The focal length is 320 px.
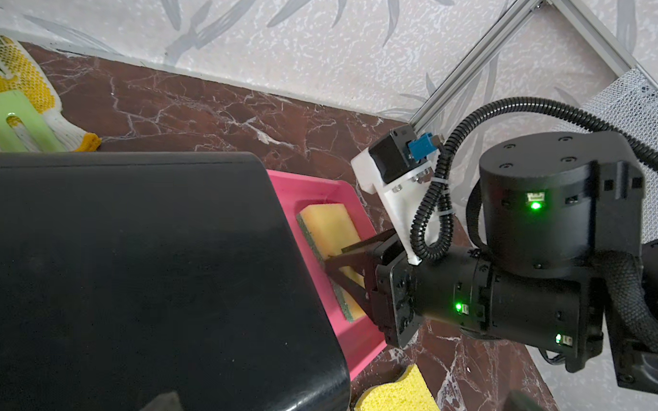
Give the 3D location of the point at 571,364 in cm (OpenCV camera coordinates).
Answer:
(14.6, 9.0, 18.3)

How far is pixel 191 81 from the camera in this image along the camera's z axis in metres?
0.511

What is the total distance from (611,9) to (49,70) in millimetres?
871

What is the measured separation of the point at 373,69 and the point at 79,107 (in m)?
0.524

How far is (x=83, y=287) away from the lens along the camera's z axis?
146 mm

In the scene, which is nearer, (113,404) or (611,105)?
(113,404)

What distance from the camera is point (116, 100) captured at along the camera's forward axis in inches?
16.81

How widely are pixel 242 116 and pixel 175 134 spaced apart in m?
0.116

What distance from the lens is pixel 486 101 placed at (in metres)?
0.760

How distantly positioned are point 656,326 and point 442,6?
0.641 m

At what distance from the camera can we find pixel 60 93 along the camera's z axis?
1.287ft

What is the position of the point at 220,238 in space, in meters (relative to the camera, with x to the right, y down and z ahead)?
(-0.064, 0.019, 0.194)

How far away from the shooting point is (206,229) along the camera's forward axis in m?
0.192

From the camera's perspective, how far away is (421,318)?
0.842 feet

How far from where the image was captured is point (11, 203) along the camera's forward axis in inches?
5.88

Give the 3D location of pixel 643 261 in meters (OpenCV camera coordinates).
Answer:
(0.187, 0.031, 0.183)

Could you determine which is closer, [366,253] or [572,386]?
[366,253]

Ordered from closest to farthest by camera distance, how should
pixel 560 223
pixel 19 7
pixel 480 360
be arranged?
pixel 560 223 < pixel 19 7 < pixel 480 360

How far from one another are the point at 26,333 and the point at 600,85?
0.814 metres

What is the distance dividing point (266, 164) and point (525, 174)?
0.400m

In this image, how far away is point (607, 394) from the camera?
0.569m

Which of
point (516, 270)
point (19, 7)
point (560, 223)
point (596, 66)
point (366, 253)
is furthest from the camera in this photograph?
point (596, 66)

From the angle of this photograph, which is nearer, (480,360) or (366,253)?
(366,253)
